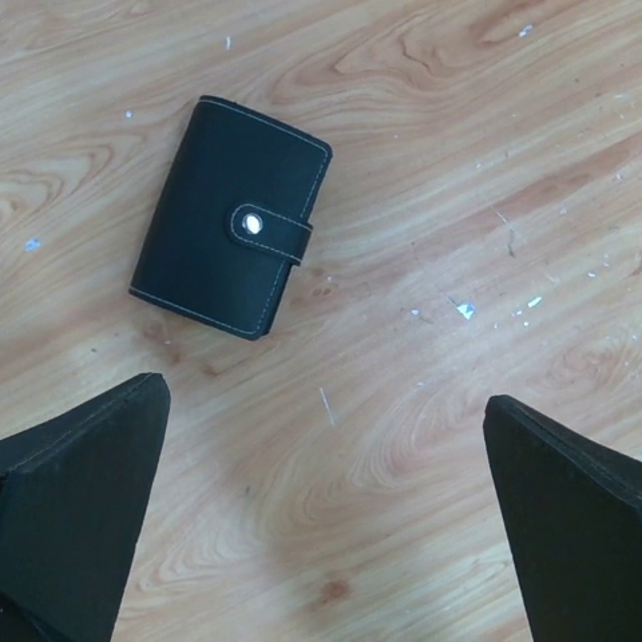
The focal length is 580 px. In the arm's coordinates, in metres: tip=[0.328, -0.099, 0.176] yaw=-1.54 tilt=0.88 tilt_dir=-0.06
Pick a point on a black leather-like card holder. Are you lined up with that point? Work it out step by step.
Black leather-like card holder: at (230, 228)
Where the gripper would land if it went straight down: (285, 362)
Offset right in the image ≈ -0.029 m
Offset up in the image ≈ 0.065 m
Image right, in the arm's axes = (cos(yaw), sin(yaw)) = (cos(-1.54), sin(-1.54)) = (0.031, -1.000)
Image up, in the arm's axes = (-sin(yaw), cos(yaw)) = (1.000, 0.031)
Move = offset right × image right + offset up × image up = -0.029 × (0.031, -1.000) + 0.065 × (1.000, 0.031) = (0.064, 0.031) m
New position = tip + move = (0.328, -0.099) + (0.064, 0.031) = (0.392, -0.068) m
Length of the move = √(0.064² + 0.031²) = 0.071 m
Lined up (within 0.02 m)? 0.071 ≥ 0.02, so no
